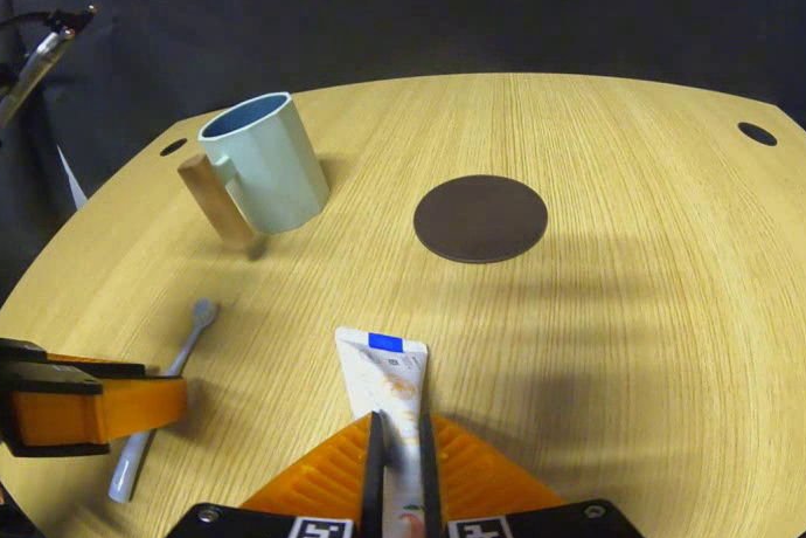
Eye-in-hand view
The width across the dark round coaster works out to 9.1 centimetres.
In the depth comparison of the toothbrush and the cup, the closer one is the toothbrush.
